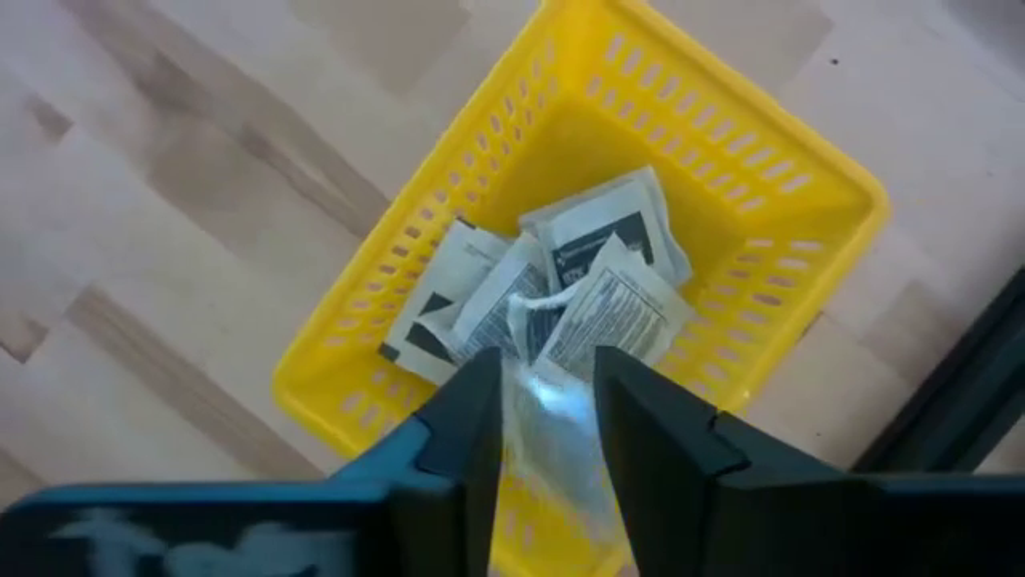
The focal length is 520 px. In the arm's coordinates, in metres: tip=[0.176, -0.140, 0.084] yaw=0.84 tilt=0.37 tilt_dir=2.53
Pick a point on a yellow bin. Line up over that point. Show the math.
Yellow bin: pixel (606, 96)
Where the gripper would land: (552, 343)
Error right in the picture: about 0.020 m
Error up in the picture: about 0.086 m
Picture right, in the arm's axes = (cos(yaw), sin(yaw)) = (cos(0.84), sin(0.84)) = (0.667, 0.745)
Picture up, in the arm's axes = (-sin(yaw), cos(yaw)) = (-0.745, 0.667)
Move = error right * picture right + error up * picture up = 0.020 * (0.667, 0.745) + 0.086 * (-0.745, 0.667) = (-0.051, 0.072) m
New position = tip + move = (0.176, -0.140) + (-0.051, 0.072) = (0.125, -0.068) m
Length of the move = sqrt((-0.051)^2 + 0.072^2) = 0.088 m
Lined up before the move (within 0.02 m)? 0.088 >= 0.02, so no
